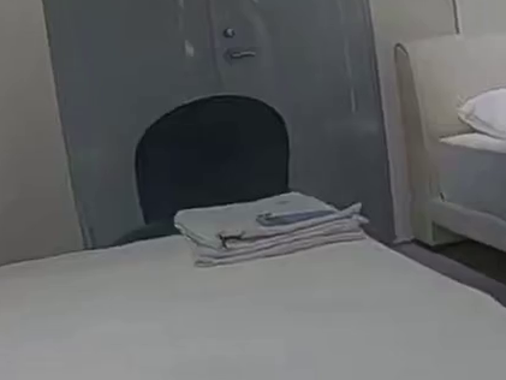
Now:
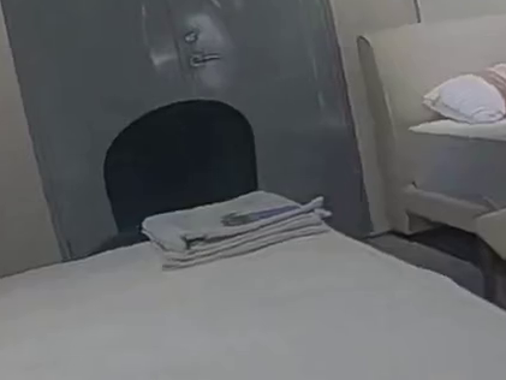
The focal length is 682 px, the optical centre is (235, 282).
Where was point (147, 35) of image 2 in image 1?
[183, 27]
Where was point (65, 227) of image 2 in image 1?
[88, 215]
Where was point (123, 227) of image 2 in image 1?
[150, 219]
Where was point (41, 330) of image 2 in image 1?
[70, 318]
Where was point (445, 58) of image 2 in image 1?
[481, 71]
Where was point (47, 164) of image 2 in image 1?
[76, 149]
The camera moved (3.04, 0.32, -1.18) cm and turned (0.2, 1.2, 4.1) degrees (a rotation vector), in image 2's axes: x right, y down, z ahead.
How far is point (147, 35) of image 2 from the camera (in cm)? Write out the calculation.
In image 1: (183, 27)
Lens distortion: too large to triangulate
Depth by eye ≈ 289.0 cm
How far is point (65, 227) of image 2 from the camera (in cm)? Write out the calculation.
In image 1: (88, 215)
Lens distortion: small
Corrected for the turn = (88, 215) rotated by (-0.2, -1.2, -4.1) degrees = (69, 228)
Disparity in x = 69 - 65 = 4 px, too small to triangulate
Depth by eye ≈ 300.1 cm
